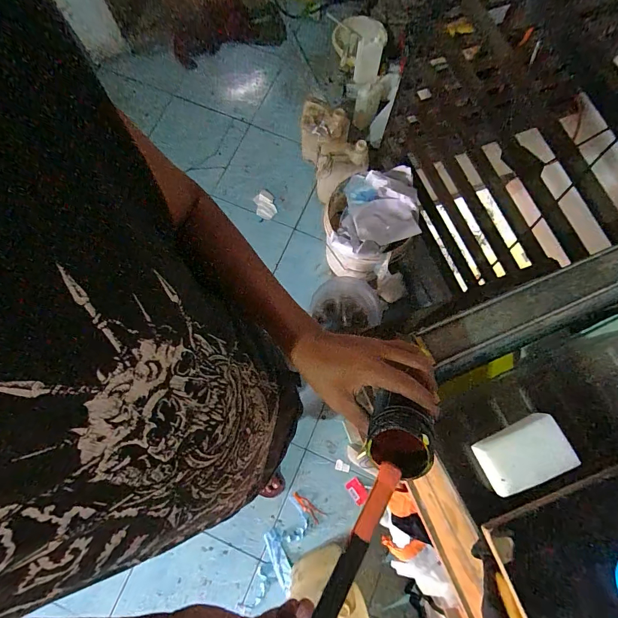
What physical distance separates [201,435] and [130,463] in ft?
0.199

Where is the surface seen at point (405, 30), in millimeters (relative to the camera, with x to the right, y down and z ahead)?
(447, -1287, 1652)

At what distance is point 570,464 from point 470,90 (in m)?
1.097

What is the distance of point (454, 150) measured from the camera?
3.936 ft

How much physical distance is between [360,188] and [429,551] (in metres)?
1.073

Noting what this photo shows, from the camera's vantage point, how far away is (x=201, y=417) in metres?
0.302

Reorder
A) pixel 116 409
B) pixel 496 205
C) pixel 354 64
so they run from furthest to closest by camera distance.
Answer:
pixel 354 64 > pixel 496 205 > pixel 116 409

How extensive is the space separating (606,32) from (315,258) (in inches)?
49.46

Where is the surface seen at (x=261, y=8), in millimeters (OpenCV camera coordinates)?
(-224, -1413, 1677)

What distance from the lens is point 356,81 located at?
1591mm

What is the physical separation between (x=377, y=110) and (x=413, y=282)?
0.750 meters

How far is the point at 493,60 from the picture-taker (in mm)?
1011

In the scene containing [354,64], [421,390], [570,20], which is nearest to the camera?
[421,390]

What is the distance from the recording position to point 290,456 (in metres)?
1.345

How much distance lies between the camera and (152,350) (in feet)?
0.820

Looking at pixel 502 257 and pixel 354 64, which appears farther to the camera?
pixel 354 64

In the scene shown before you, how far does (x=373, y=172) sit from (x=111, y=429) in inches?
44.58

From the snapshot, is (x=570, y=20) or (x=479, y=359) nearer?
(x=479, y=359)

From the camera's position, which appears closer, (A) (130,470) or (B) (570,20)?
(A) (130,470)

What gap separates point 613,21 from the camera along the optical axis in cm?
117.3

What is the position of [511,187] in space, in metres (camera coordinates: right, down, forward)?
(0.549, -0.331, 0.970)

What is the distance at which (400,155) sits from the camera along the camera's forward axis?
129.6 cm

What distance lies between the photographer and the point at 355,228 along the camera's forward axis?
1.156 metres
